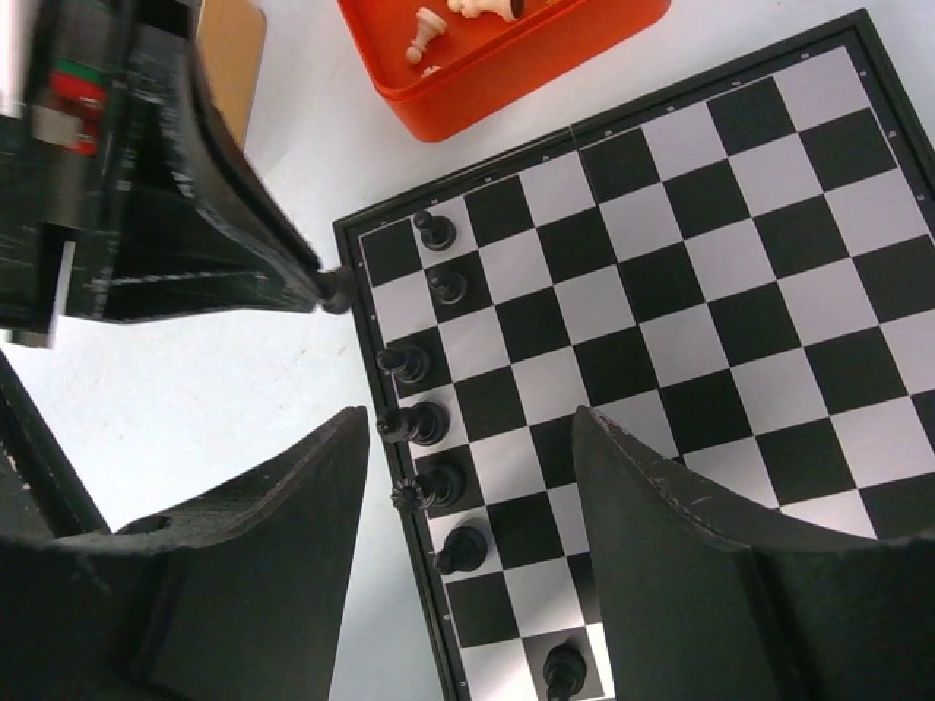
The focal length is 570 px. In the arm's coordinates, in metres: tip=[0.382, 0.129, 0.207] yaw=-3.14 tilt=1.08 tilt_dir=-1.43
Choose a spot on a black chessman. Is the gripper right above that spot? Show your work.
Black chessman: at (566, 668)
Spot straight below the gripper: (552, 436)
Error right in the image ≈ 0.003 m
Error up in the image ≈ -0.117 m
Image right, in the arm's axes = (cos(yaw), sin(yaw)) = (cos(-3.14), sin(-3.14)) = (-1.000, -0.002)
Image up, in the arm's axes = (-sin(yaw), cos(yaw)) = (0.002, -1.000)
Move = error right * image right + error up * image up = 0.003 * (-1.000, -0.002) + (-0.117) * (0.002, -1.000) = (-0.003, 0.117) m
New position = tip + move = (0.382, 0.129) + (-0.003, 0.117) = (0.379, 0.246) m
Distance to move = sqrt((-0.003)^2 + 0.117^2) = 0.117 m
Lined up (within 0.02 m)? 0.117 >= 0.02, so no
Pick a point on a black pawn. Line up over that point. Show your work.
Black pawn: at (462, 554)
Spot straight below the gripper: (552, 436)
Error right in the image ≈ -0.046 m
Error up in the image ≈ -0.060 m
Image right, in the arm's axes = (cos(yaw), sin(yaw)) = (cos(-3.14), sin(-3.14)) = (-1.000, -0.002)
Image up, in the arm's axes = (-sin(yaw), cos(yaw)) = (0.002, -1.000)
Move = error right * image right + error up * image up = -0.046 * (-1.000, -0.002) + (-0.060) * (0.002, -1.000) = (0.046, 0.060) m
New position = tip + move = (0.382, 0.129) + (0.046, 0.060) = (0.428, 0.189) m
Distance to move = sqrt(0.046^2 + 0.060^2) = 0.076 m
Lined up before moving (within 0.02 m)? 0.076 >= 0.02, so no
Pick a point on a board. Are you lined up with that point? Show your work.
Board: at (699, 263)
Spot straight below the gripper: (552, 436)
Error right in the image ≈ 0.080 m
Error up in the image ≈ 0.088 m
Image right, in the arm's axes = (cos(yaw), sin(yaw)) = (cos(-3.14), sin(-3.14)) = (-1.000, -0.002)
Image up, in the arm's axes = (-sin(yaw), cos(yaw)) = (0.002, -1.000)
Move = error right * image right + error up * image up = 0.080 * (-1.000, -0.002) + 0.088 * (0.002, -1.000) = (-0.080, -0.088) m
New position = tip + move = (0.382, 0.129) + (-0.080, -0.088) = (0.302, 0.041) m
Distance to move = sqrt((-0.080)^2 + (-0.088)^2) = 0.119 m
Lined up (within 0.02 m)? 0.119 >= 0.02, so no
